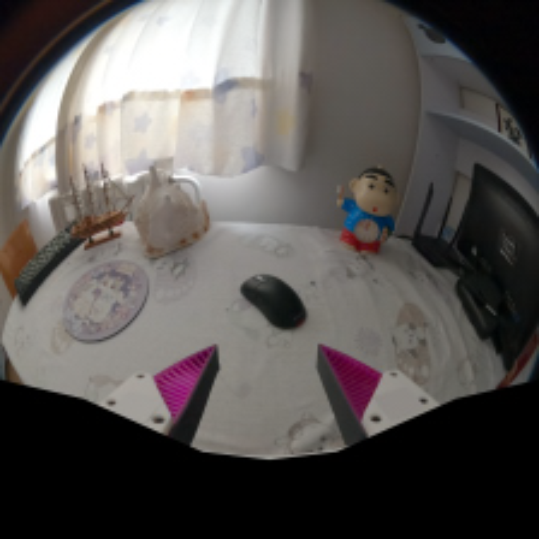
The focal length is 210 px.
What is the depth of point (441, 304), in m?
0.39
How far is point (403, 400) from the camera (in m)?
0.07
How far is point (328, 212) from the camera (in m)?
0.81
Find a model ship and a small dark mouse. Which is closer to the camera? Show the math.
Model ship: pixel (97, 222), depth ≈ 40.6 cm
Small dark mouse: pixel (273, 297), depth ≈ 33.6 cm
Depths: 33.6 < 40.6
Closer to the camera: small dark mouse
